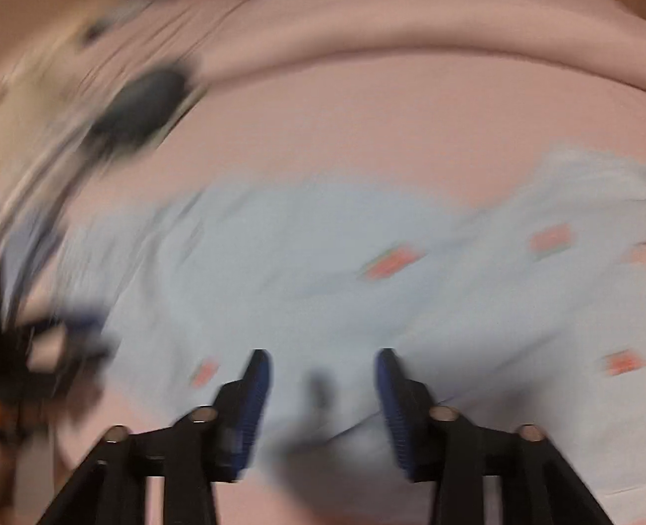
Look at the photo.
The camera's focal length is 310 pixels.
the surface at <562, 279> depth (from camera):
15.5 centimetres.
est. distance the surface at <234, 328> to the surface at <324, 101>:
35.9 centimetres.
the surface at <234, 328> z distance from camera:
21.9 centimetres.
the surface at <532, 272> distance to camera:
16.8 centimetres.
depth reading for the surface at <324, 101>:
41.6 centimetres.
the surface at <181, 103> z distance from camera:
59.6 centimetres.
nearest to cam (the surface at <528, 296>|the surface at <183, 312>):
The surface at <528, 296>.
